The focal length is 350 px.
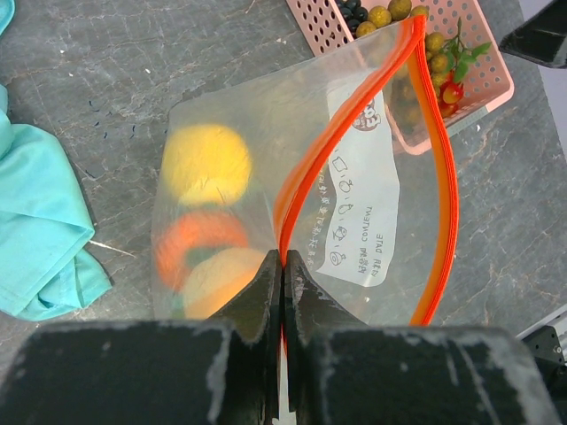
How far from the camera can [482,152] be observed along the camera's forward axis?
0.529 meters

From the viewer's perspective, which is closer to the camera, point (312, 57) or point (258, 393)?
point (258, 393)

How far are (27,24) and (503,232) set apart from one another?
2.143 feet

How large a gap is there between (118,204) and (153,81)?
13.6cm

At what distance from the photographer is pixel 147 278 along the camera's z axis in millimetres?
348

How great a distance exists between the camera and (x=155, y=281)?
1.136 ft

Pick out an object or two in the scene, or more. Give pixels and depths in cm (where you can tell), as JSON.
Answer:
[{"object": "zipper", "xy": [443, 168]}, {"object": "teal cloth", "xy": [40, 221], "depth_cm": 30.6}, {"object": "zip-top bag", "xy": [372, 212]}, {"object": "lemon", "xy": [205, 164]}]

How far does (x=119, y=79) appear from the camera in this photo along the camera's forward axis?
1.165ft

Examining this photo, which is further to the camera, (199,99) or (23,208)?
(199,99)

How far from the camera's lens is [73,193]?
316mm

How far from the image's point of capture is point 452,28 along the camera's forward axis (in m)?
0.471

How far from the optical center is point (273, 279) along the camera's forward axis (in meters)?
0.107

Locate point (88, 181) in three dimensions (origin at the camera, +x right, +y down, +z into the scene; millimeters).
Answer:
(-197, -29, 337)

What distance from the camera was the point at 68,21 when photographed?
0.343 m

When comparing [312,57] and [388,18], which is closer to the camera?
[388,18]

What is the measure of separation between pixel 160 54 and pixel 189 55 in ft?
0.098

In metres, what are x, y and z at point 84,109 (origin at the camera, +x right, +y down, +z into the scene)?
(-0.204, -0.102, 0.341)

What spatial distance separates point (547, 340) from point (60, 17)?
76.7 centimetres
